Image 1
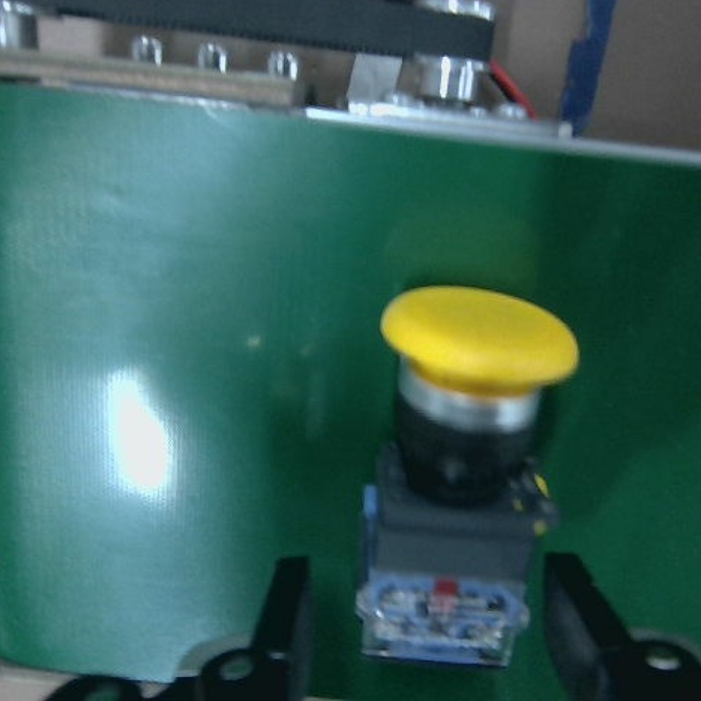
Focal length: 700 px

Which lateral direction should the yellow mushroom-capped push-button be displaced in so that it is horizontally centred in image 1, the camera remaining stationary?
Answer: left
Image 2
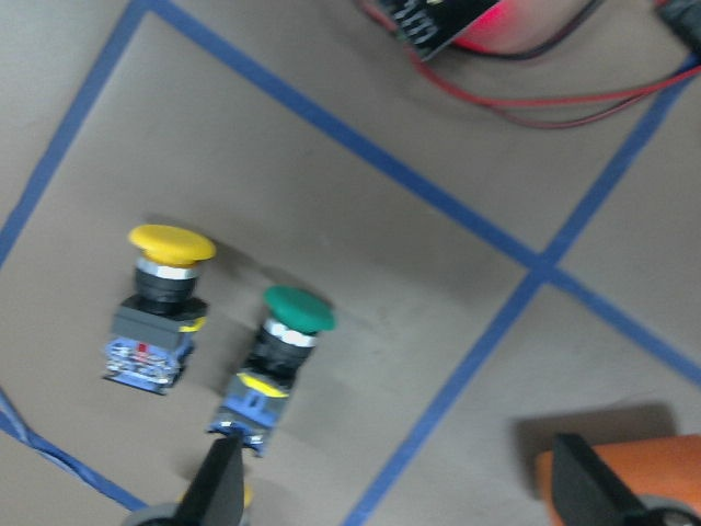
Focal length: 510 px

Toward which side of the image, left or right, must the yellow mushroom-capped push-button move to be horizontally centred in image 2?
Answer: right
